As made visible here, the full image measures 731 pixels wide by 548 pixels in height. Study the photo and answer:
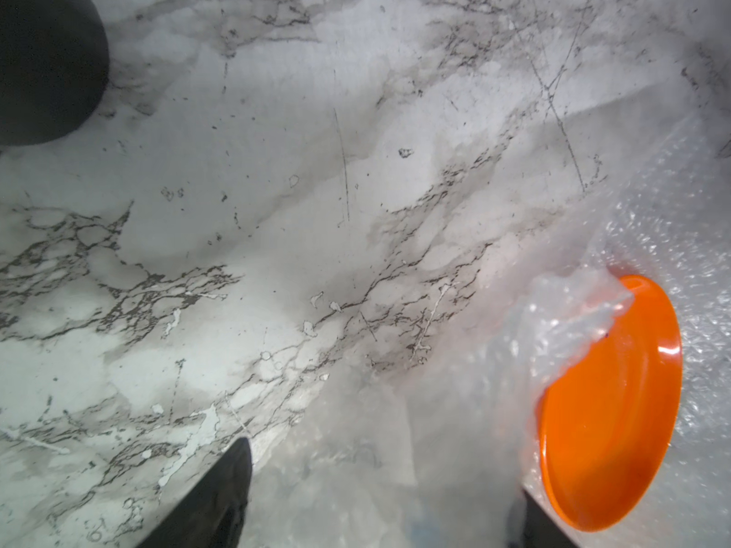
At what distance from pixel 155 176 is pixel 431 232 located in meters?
0.144

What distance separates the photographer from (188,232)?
0.478 ft

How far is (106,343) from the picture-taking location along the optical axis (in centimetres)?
14.1

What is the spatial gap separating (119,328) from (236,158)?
0.313ft

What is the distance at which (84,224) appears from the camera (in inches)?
5.23

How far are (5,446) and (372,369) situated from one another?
0.180m

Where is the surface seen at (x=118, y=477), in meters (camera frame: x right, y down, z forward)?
(-0.127, 0.098, 0.149)

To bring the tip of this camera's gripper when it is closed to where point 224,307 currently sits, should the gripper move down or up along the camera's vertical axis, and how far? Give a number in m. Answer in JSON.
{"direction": "up", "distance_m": 0.036}

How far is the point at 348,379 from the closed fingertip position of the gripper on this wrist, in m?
0.084

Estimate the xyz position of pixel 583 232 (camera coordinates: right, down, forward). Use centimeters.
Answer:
(14.3, -2.6, 21.0)

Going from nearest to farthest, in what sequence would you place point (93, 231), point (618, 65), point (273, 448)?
1. point (93, 231)
2. point (273, 448)
3. point (618, 65)

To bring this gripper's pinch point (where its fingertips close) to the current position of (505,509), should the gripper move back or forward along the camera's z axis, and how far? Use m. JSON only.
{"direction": "back", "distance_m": 0.026}

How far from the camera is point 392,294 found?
179 mm

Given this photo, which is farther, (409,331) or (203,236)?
(409,331)

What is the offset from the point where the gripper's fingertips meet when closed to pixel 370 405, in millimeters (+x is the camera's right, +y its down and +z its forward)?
(7, 22, 89)

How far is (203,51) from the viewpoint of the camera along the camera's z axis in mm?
138

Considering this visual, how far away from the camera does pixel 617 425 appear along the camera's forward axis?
0.754 ft

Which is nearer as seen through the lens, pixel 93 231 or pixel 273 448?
pixel 93 231

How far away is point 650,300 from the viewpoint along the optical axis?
0.705 ft

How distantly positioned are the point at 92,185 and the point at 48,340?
0.231ft

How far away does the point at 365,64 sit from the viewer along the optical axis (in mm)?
160

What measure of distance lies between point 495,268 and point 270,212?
0.454ft

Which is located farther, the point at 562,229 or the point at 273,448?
the point at 562,229

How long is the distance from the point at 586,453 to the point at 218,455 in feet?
0.807

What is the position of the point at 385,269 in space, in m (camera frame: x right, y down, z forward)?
(0.011, -0.002, 0.176)

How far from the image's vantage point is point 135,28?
0.130 m

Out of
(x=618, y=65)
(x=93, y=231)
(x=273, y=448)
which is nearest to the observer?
(x=93, y=231)
